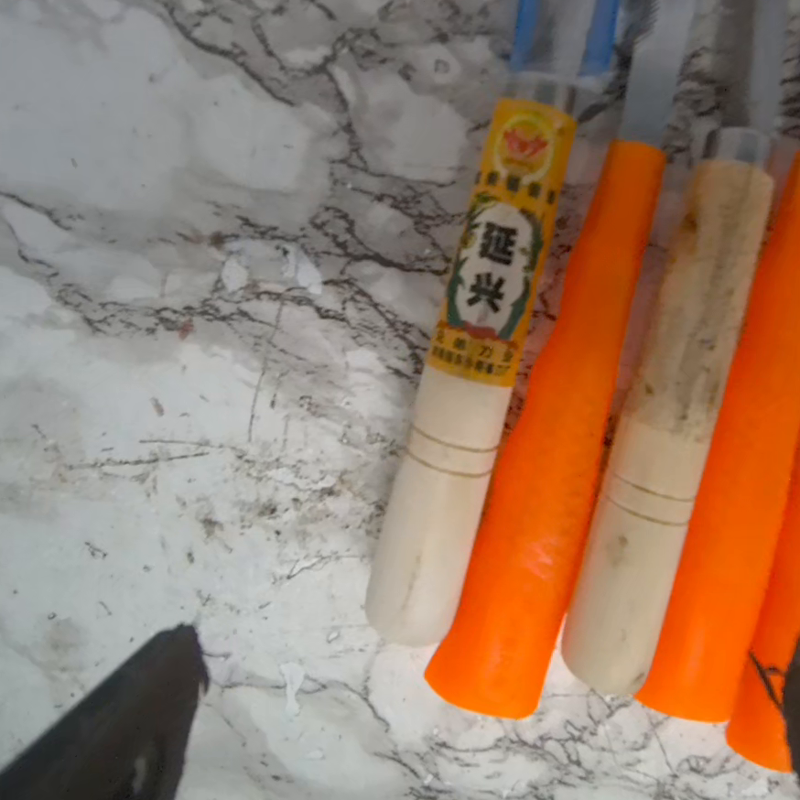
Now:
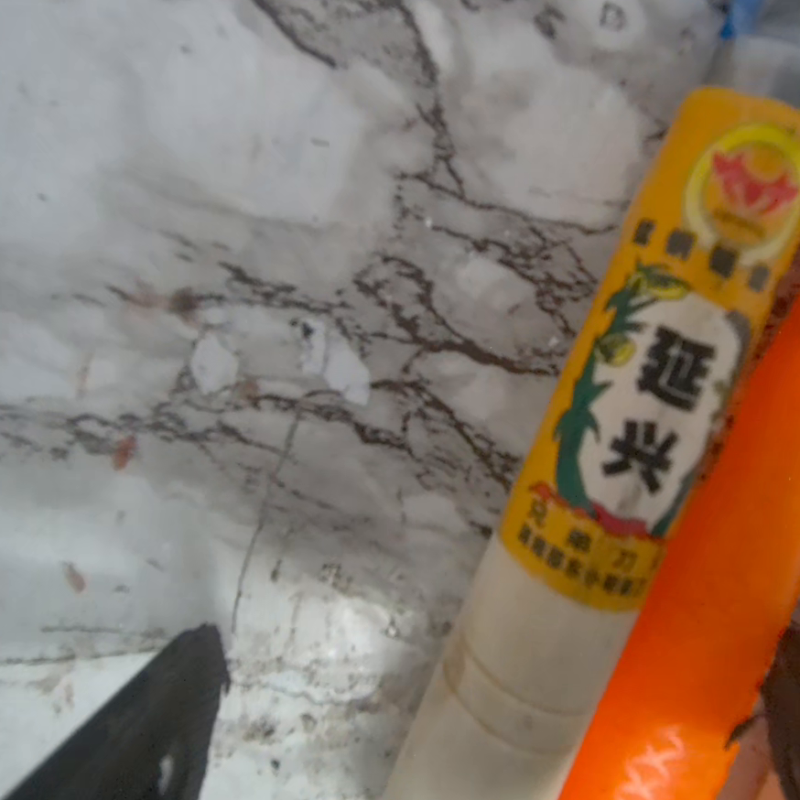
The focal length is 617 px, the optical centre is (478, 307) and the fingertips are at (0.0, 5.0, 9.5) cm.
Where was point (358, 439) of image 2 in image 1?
[317, 316]
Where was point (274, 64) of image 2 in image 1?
[261, 107]
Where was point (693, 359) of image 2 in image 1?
[505, 236]
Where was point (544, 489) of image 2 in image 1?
[440, 321]
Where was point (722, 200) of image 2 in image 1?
[508, 152]
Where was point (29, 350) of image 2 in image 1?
[135, 271]
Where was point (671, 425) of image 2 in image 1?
[499, 273]
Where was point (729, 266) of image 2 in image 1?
[516, 185]
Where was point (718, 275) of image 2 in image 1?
[511, 190]
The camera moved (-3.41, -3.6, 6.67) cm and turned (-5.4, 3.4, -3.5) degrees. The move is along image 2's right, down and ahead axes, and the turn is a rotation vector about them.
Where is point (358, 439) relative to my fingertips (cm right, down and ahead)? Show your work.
Match in image 1: (317, 316)
Lens distortion: small
Corrected for the turn = (317, 316) rotated by (5.4, -3.4, 3.5) degrees = (278, 246)
Shift in y = 246 − 439 = -193 px
Pixels from centre = 246 − 307 = -61 px
Depth = (focal length × move down − pixels from centre × move ahead) / shift = (617 × (-3.6) − (-61) × 6.67) / (-193) = (-2221.2 − (-406.87)) / (-193) = -1814.33 / (-193) = 9.4 cm
Right of the camera = (x − centre x) × depth / focal length = (358 − 478) × 9.4 / 617 = -1.8 cm
Down from the camera = (y − centre y) × depth / focal length = (439 − 307) × 9.4 / 617 = 2.0 cm
Offset = (right, down, depth) − fingertips = (-1.8, 2.0, 9.4) − (0.0, 5.0, 9.5) = (-1.8, -3.0, -0.1) cm
If I closed now, would that point be between the fingertips? no
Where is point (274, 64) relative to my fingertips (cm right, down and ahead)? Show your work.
Match in image 1: (261, 107)
Lens distortion: small
Corrected for the turn = (261, 107) rotated by (5.4, -3.4, 3.5) degrees = (225, 20)
Shift in x = 225 − 274 = -49 px
Pixels from centre = 225 − 478 = -253 px
Depth = (focal length × move right − pixels from centre × move ahead) / shift = (617 × (-3.41) − (-253) × 6.67) / (-49) = (-2103.97 − (-1687.51)) / (-49) = -416.46 / (-49) = 8.5 cm
Right of the camera ≈ -2.8 cm
Down from the camera ≈ -3.1 cm
Offset = (right, down, depth) − fingertips = (-2.8, -3.1, 8.5) − (0.0, 5.0, 9.5) = (-2.8, -8.1, -1.0) cm
If I closed now, would that point be between the fingertips? no
